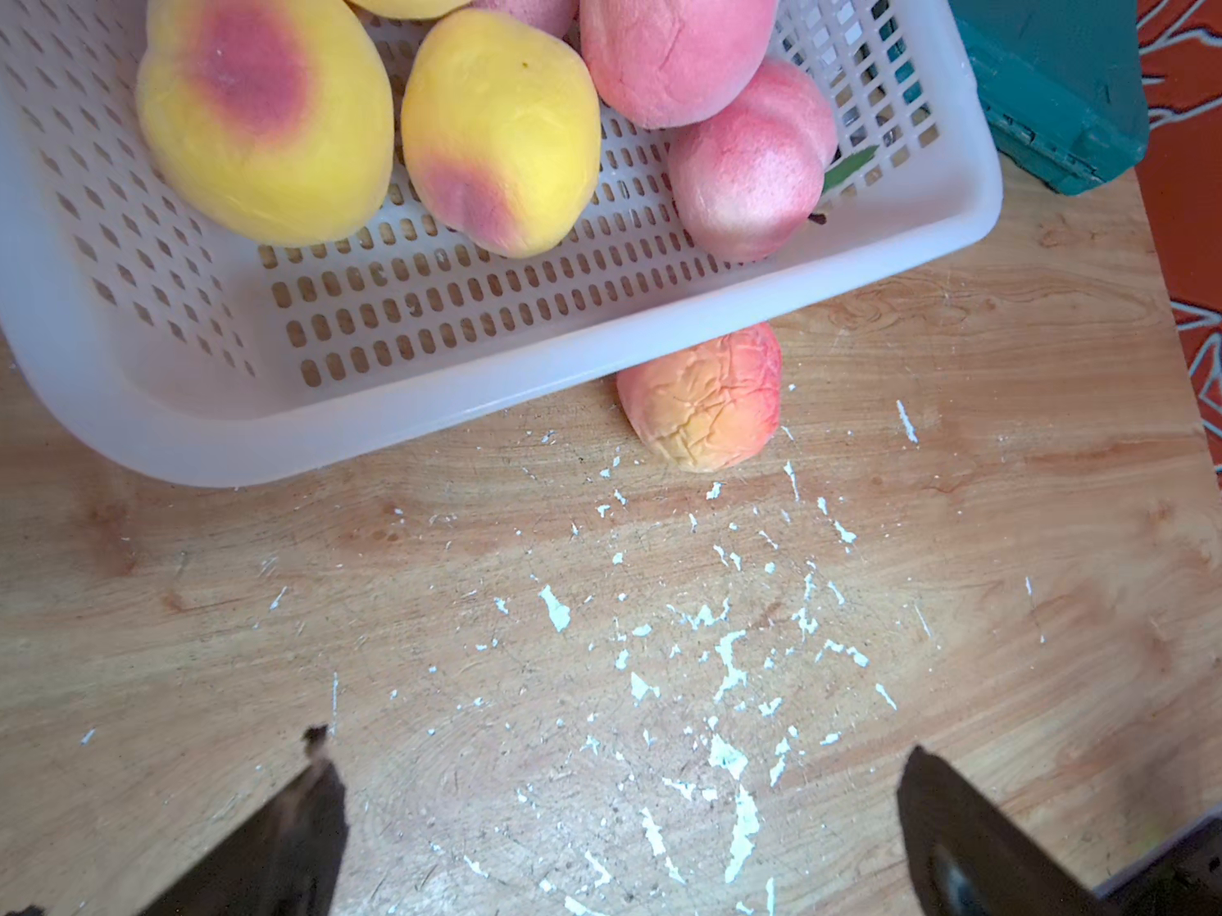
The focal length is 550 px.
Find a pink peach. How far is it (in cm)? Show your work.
Location: (701, 401)
Opposite edges: (636, 432), (780, 382)
Size in the image = √((780 − 636)² + (432 − 382)²) = 152 px
Physical size ≈ 6.4 cm
Distance from the camera = focal length × physical size ÷ size in the image = 550 × 6.4 ÷ 152 = 23.2 cm
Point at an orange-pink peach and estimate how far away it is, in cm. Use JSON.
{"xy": [750, 161], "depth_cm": 24.2}
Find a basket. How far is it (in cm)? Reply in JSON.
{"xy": [230, 360], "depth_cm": 18.4}
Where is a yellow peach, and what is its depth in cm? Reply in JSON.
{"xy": [263, 90], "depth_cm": 16.2}
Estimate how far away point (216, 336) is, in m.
0.180
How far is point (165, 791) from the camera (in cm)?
18.9
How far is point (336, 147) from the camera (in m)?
0.175
